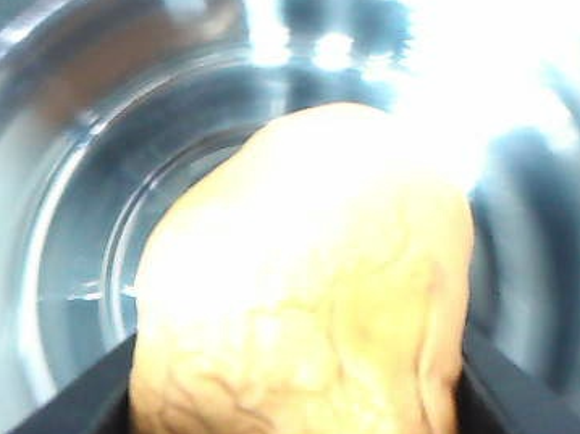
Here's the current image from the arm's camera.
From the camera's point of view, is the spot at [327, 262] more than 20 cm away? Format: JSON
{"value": false}
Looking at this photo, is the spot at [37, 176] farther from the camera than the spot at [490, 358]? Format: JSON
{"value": true}
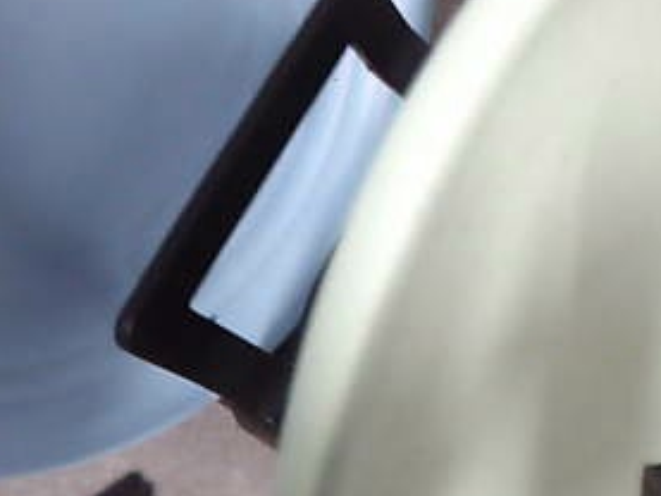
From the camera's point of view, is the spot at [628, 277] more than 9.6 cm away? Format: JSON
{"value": true}
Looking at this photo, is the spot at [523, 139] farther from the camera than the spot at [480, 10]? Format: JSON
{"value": true}
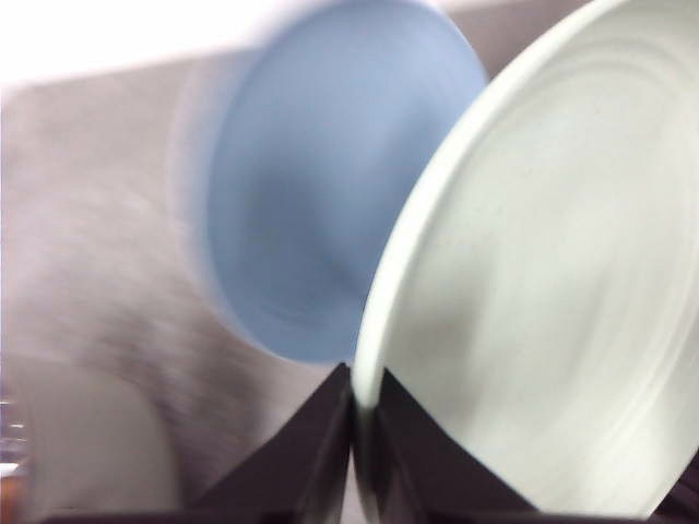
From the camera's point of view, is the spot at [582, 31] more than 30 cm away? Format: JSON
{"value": false}
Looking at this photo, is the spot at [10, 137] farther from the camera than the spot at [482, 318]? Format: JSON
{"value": true}
